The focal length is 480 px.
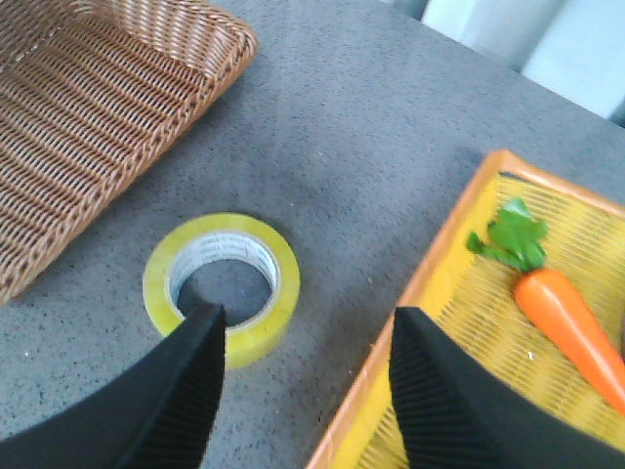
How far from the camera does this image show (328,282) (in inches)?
15.88

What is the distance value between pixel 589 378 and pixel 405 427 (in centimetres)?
35.4

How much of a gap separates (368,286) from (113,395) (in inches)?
13.49

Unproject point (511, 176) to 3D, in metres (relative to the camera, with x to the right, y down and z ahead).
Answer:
(0.167, -0.039, 0.399)

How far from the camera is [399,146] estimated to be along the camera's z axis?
1.576 ft

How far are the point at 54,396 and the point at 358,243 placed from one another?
26.0 centimetres

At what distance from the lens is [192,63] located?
0.466 meters

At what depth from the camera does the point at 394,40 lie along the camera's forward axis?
0.547 m

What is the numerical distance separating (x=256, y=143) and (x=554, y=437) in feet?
1.369

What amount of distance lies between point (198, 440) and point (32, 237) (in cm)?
35.5

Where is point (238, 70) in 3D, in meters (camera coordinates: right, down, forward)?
(-0.064, -0.137, 0.435)

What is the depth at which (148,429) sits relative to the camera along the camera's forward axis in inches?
2.54

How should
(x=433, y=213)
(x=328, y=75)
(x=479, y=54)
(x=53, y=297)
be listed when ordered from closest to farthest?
(x=53, y=297)
(x=433, y=213)
(x=328, y=75)
(x=479, y=54)

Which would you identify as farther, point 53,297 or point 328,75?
point 328,75

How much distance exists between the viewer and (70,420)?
66 mm

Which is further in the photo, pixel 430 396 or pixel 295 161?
pixel 295 161

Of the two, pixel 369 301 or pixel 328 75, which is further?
pixel 328 75

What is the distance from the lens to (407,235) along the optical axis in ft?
1.421

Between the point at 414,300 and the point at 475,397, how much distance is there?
0.868 ft

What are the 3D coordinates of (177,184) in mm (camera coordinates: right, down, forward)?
(-117, -34, 425)

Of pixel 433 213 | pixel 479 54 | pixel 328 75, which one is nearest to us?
pixel 433 213

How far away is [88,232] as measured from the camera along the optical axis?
0.393 metres

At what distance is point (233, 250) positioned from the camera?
0.388 metres
